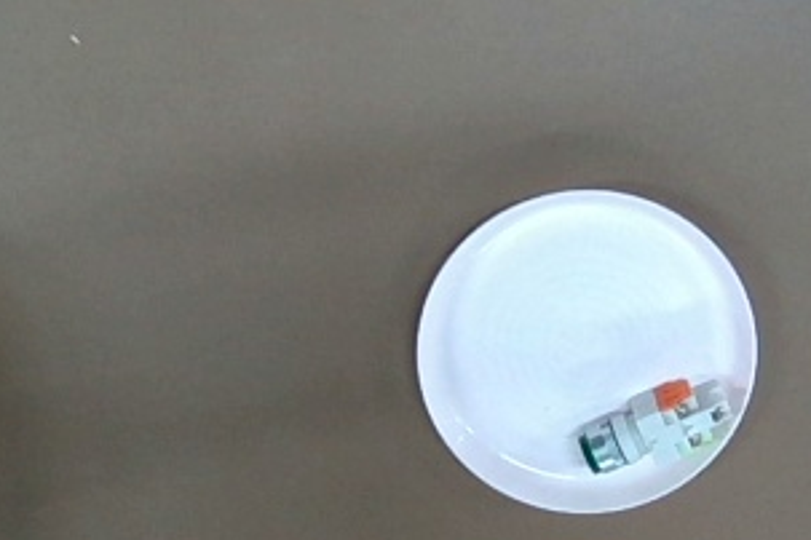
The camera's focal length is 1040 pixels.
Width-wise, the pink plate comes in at 18.7 centimetres.
